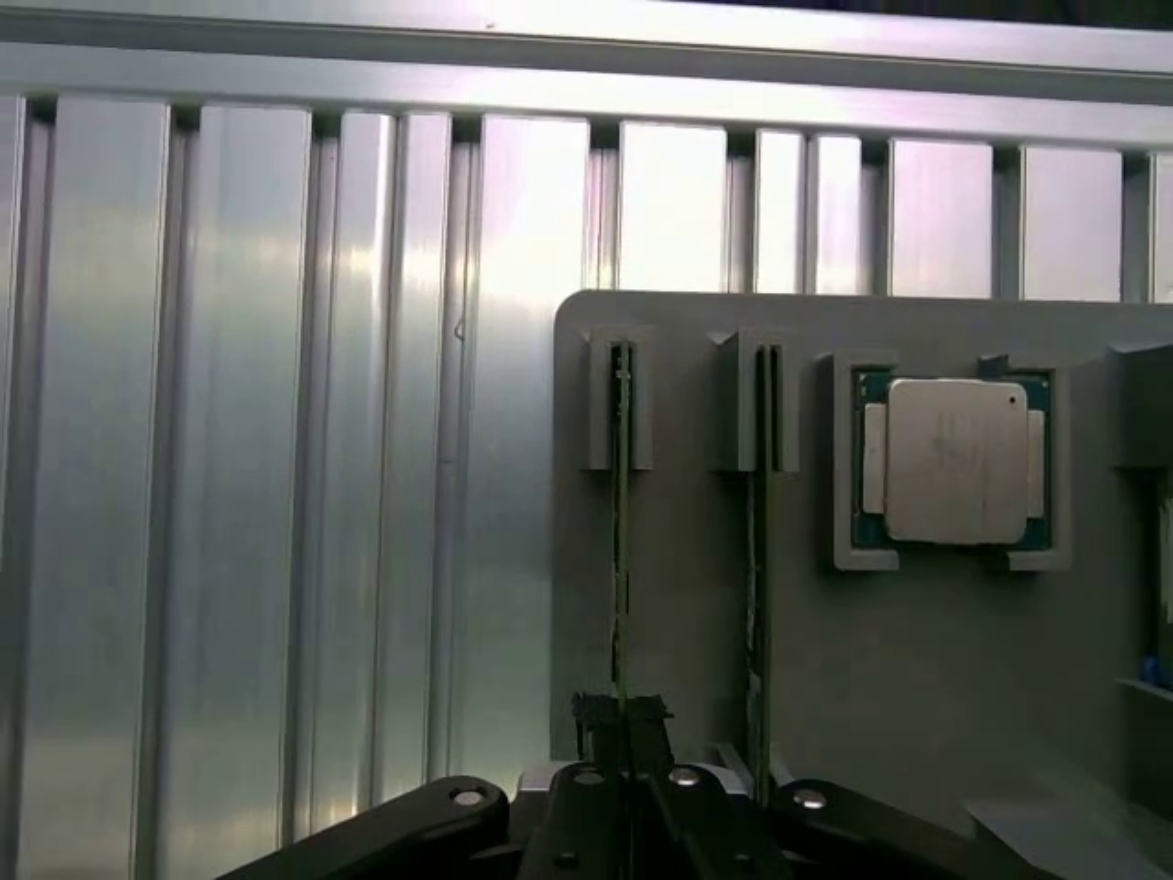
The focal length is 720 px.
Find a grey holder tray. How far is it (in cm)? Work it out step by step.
Pixel: (690, 605)
Opposite edges: (555, 553), (1151, 567)
Size in pixels = sqrt((1151 - 555)^2 + (567 - 553)^2) = 596 px
Physical size ≈ 16.9 cm
Distance = focal length * physical size / size in pixels = 720 * 16.9 / 596 = 20.4 cm
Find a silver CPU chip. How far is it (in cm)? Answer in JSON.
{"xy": [957, 459], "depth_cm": 18.7}
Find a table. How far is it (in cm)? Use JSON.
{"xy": [277, 549], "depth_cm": 20.0}
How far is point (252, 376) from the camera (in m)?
0.201
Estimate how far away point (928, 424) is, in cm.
18.7
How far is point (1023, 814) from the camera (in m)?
0.196
